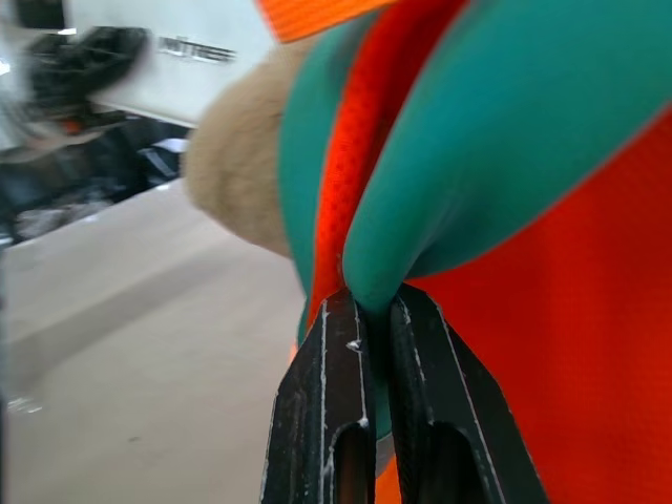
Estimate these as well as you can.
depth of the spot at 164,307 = 42.4 cm
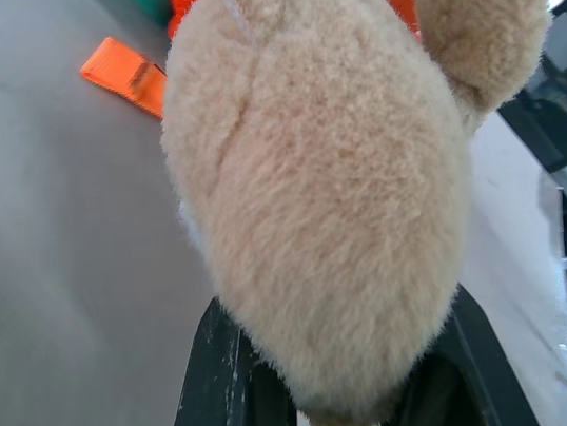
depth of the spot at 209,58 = 6.0 cm
